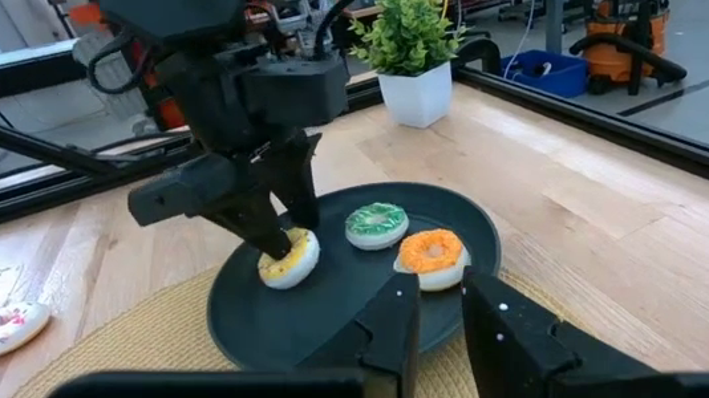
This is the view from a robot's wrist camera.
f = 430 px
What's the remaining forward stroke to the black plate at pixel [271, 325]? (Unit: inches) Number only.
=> 5.3
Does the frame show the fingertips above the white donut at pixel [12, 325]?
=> yes
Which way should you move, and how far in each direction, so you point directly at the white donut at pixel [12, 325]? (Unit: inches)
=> left 11.5, down 5.2
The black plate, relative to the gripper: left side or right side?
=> left
